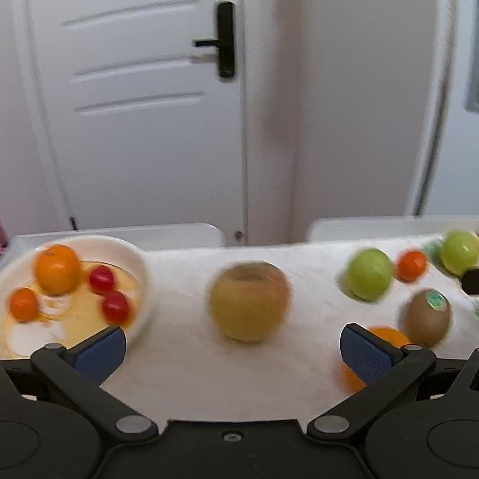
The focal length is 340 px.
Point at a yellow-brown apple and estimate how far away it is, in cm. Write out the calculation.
Position in the image: (249, 301)
Endpoints: (207, 302), (290, 302)
Span in the image = 290 - 207 = 83 px
Physical span: about 7.0 cm
Depth = focal length * physical span / span in the image = 340 * 7.0 / 83 = 28.7 cm
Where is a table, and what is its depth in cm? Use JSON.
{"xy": [193, 367], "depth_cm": 28.0}
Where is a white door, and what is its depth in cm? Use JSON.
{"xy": [139, 76], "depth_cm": 103.1}
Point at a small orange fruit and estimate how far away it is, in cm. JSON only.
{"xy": [23, 303], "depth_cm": 29.5}
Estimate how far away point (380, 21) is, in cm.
43.2
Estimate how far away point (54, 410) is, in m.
0.060
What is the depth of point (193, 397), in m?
0.257
